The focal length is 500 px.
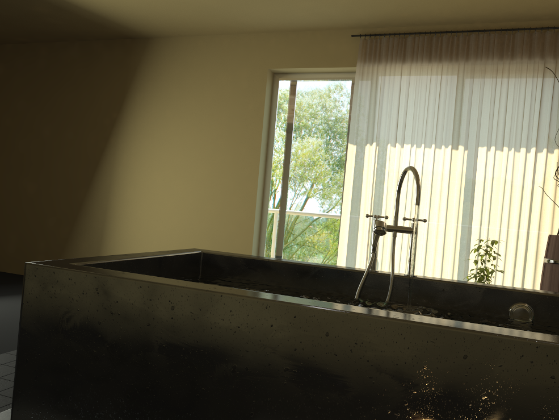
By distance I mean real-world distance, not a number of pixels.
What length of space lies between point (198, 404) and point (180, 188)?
152 inches

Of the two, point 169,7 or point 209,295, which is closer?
point 209,295

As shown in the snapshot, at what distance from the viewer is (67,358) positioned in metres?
1.51

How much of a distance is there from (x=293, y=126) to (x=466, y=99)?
1.58 m

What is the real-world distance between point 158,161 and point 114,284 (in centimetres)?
384

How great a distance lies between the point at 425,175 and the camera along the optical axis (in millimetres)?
4207

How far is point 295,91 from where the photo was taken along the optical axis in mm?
4852

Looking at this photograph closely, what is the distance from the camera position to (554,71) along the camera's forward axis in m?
3.92

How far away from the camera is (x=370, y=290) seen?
218cm

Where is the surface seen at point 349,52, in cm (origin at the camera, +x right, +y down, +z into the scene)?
(63, -141, 451)

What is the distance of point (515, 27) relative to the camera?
13.3 feet

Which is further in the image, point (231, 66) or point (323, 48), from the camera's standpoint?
point (231, 66)

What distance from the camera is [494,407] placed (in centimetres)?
111

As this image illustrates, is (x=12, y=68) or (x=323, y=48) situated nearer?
(x=323, y=48)

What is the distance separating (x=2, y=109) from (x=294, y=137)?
3.60m

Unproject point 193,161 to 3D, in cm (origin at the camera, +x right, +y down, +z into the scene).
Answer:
(-86, -48, 502)

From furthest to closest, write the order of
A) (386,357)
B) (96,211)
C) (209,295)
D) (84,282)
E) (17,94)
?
(17,94) > (96,211) > (84,282) > (209,295) > (386,357)

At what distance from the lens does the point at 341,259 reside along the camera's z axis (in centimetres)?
443

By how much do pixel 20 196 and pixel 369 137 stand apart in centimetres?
404

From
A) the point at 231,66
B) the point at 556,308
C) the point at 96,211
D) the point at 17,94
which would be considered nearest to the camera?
the point at 556,308

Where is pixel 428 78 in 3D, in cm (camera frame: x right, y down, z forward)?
(126, -111, 424)

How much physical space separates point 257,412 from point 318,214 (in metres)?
3.50

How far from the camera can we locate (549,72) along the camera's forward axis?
392 centimetres
